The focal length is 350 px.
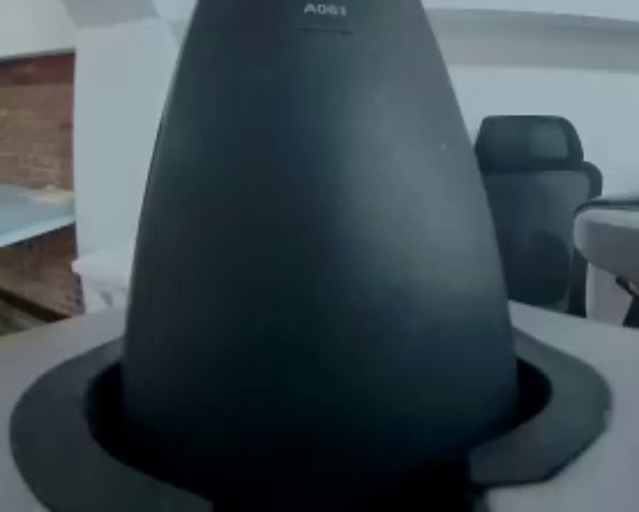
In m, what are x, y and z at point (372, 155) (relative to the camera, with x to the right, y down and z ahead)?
(0.012, -0.022, 0.075)

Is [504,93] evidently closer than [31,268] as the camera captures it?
Yes

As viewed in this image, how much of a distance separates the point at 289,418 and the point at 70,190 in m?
1.779

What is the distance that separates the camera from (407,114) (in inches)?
3.09

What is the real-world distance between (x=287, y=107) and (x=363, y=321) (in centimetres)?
4.9

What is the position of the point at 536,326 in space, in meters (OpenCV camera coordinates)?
(0.057, 0.022, 0.090)

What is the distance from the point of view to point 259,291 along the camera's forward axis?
71 mm

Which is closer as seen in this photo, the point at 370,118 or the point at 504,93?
the point at 370,118

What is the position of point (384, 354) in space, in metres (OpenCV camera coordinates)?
(0.012, 0.020, 0.072)

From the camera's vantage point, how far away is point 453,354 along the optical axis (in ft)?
0.245

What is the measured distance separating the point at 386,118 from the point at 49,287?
2.091 metres

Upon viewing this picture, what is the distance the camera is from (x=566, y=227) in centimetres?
102.8

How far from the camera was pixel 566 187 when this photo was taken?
0.991 meters

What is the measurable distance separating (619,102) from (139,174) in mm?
1774

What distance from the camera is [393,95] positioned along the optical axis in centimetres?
7.8

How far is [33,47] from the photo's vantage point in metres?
1.059

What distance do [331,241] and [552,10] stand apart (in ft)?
3.898

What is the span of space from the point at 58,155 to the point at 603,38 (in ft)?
7.766

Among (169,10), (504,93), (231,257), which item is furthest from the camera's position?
(504,93)

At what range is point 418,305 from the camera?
0.074 meters

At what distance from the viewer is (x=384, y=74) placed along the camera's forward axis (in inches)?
3.07

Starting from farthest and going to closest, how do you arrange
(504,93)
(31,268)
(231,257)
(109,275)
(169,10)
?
(31,268) → (504,93) → (169,10) → (109,275) → (231,257)

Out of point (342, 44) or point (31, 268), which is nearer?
point (342, 44)
